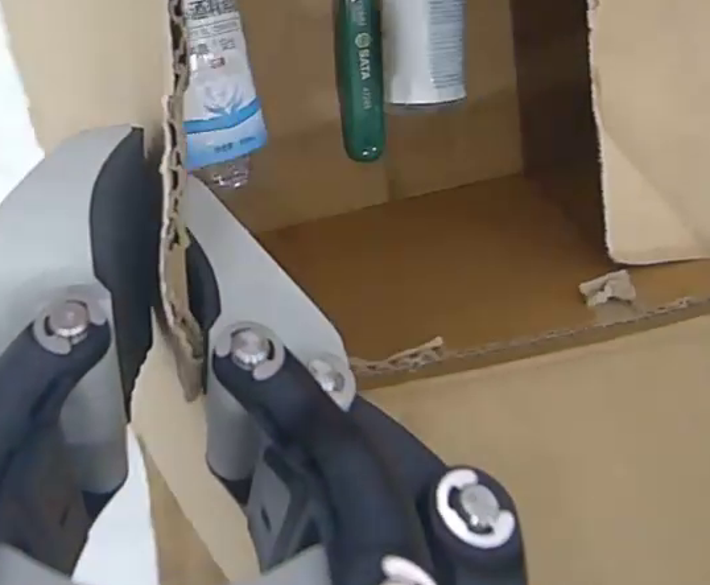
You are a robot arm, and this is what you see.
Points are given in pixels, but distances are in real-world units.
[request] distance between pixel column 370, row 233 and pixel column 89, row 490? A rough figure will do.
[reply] about 26 centimetres
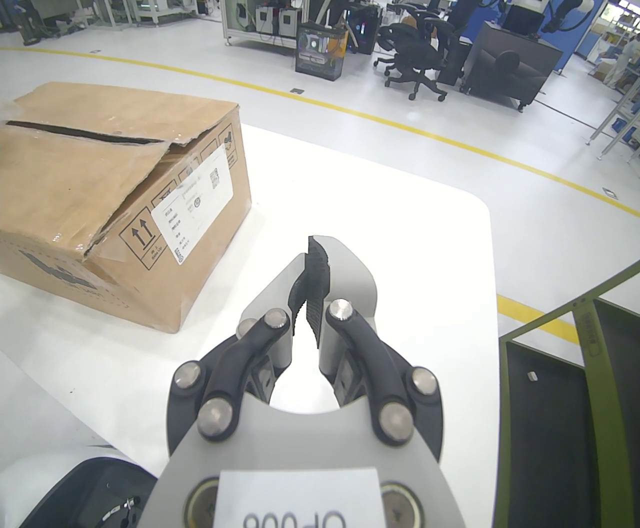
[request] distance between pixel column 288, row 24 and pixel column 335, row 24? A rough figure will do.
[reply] about 61 centimetres
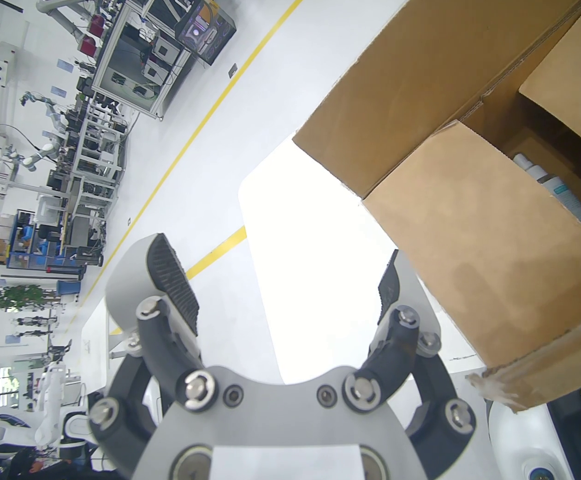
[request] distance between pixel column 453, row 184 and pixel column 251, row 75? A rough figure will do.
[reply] about 217 centimetres
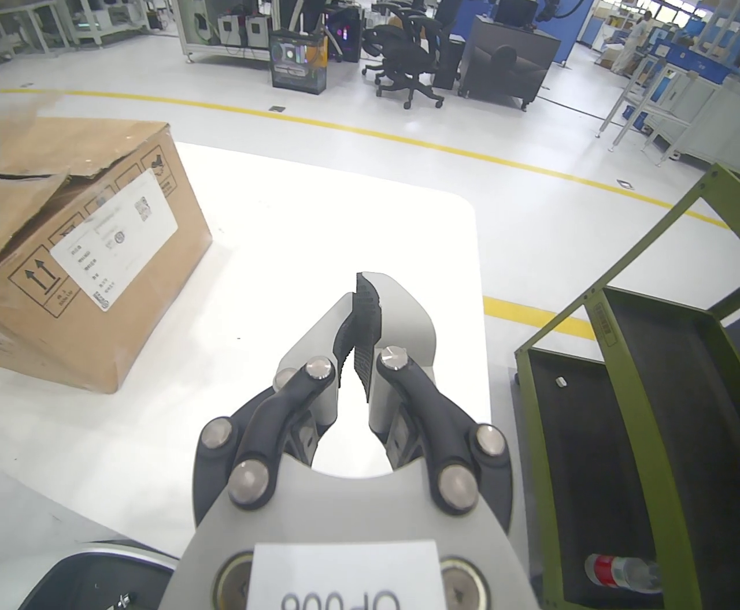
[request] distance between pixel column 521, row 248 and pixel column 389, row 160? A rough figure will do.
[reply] about 104 centimetres
